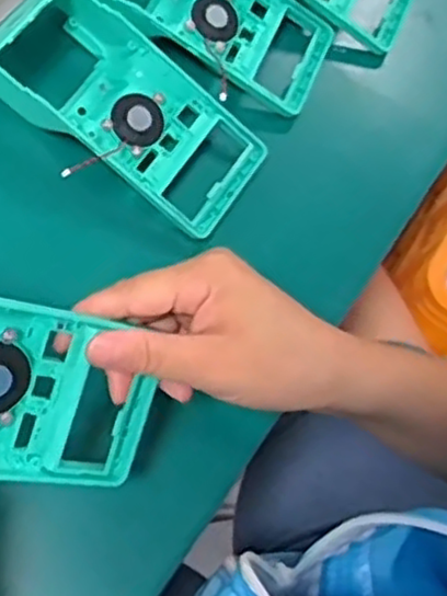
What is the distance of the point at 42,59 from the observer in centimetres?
49.0

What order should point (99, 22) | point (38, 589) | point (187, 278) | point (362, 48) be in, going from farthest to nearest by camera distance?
1. point (362, 48)
2. point (99, 22)
3. point (38, 589)
4. point (187, 278)

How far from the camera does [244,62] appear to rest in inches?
19.22

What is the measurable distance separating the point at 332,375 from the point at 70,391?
0.12m

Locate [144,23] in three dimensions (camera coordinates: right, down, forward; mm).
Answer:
(-49, -174, 454)

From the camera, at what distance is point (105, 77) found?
1.572ft

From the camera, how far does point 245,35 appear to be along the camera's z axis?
0.50m

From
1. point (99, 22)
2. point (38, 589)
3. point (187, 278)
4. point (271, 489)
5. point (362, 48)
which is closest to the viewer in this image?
point (187, 278)

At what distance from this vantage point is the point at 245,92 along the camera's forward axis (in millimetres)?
488

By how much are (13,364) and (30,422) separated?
0.03 m

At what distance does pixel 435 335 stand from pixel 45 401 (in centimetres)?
52.7

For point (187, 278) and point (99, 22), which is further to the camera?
point (99, 22)

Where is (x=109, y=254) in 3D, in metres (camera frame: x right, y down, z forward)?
(-0.073, -0.028, 0.471)

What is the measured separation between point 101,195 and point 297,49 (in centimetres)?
17.8

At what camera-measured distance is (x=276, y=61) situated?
51.6cm

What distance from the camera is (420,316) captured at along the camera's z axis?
31.20 inches

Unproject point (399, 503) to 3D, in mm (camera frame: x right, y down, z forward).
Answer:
(123, 144, 586)

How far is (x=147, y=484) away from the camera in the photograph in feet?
1.41

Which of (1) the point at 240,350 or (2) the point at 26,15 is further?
(2) the point at 26,15

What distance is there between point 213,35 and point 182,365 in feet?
0.83

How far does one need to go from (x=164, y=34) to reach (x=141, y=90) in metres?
0.04

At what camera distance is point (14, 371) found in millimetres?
343
